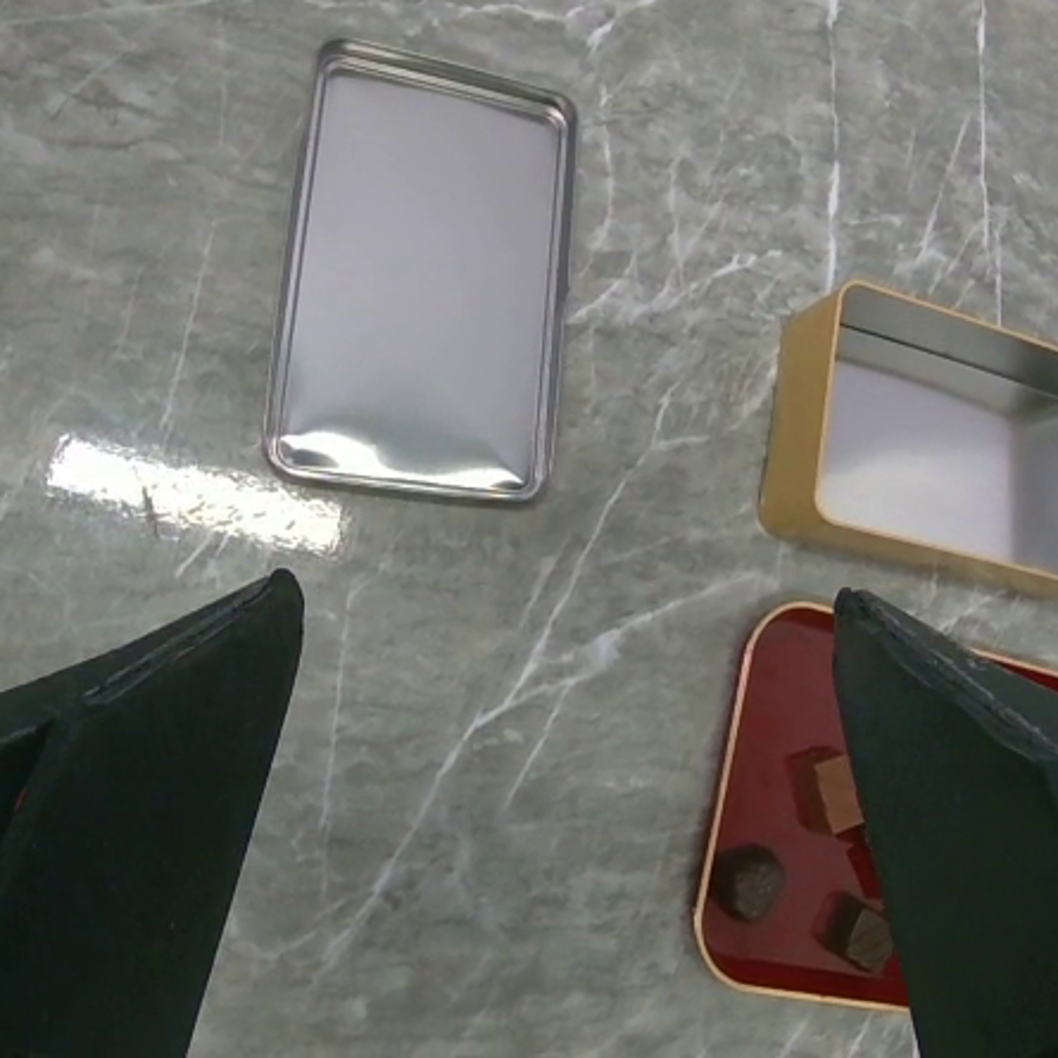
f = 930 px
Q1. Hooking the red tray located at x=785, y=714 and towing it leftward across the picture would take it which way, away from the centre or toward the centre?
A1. Toward the centre.

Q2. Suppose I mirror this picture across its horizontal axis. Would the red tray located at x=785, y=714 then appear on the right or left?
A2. Right.

